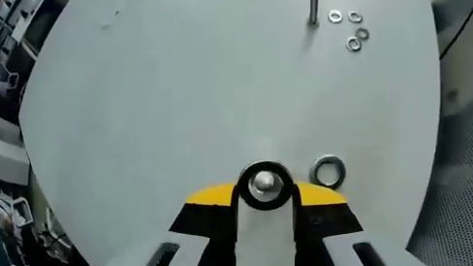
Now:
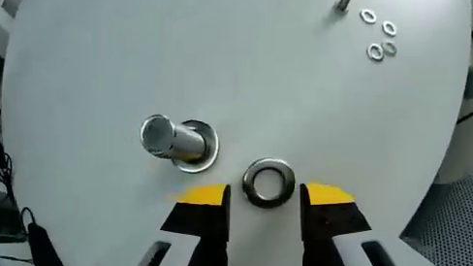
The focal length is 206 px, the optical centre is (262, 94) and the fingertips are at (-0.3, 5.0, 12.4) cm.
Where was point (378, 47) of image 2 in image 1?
[354, 38]
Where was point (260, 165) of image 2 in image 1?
[319, 161]
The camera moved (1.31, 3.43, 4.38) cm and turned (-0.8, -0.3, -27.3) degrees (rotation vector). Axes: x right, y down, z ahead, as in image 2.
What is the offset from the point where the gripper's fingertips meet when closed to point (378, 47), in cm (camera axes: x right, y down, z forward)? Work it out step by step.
Same point in image 1: (354, 38)
Lens distortion: too large to triangulate
Estimated depth ≈ 17.6 cm
Right of the camera ≈ 11.4 cm
Down from the camera ≈ -4.7 cm
From the fingertips = (right, down, depth) − fingertips = (11.4, -4.7, 17.6) − (-0.3, 5.0, 12.4) = (11.7, -9.7, 5.2) cm
Would closing now pinch that exact spot? no
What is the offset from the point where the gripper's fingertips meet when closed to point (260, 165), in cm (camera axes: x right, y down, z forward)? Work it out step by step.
Same point in image 1: (319, 161)
Lens distortion: too large to triangulate
Estimated depth ≈ 13.6 cm
Right of the camera ≈ -0.2 cm
Down from the camera ≈ 4.9 cm
From the fingertips = (right, down, depth) − fingertips = (-0.2, 4.9, 13.6) − (-0.3, 5.0, 12.4) = (0.1, -0.1, 1.2) cm
Would closing now pinch that exact spot? maybe
